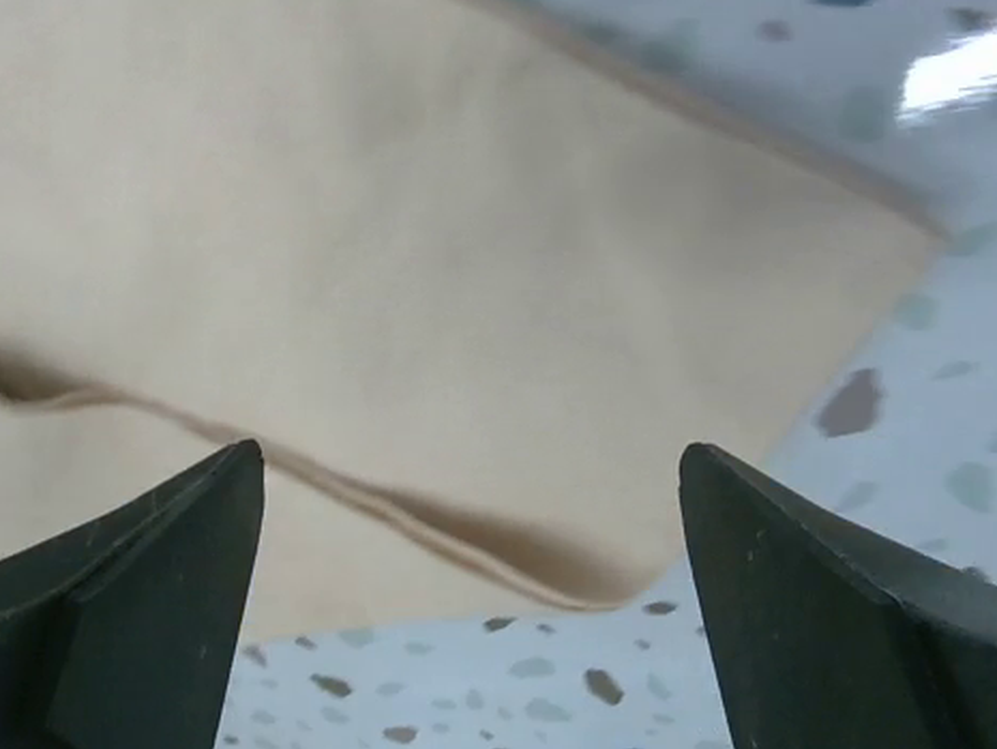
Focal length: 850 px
[request] Left of the end effector or right of it, where's the cloth at x=211, y=177?
[reply] Left
[request] What is the depth gap between the gripper fingertips and the cloth at x=211, y=177, along the approach direction only?
[reply] 10.5 cm
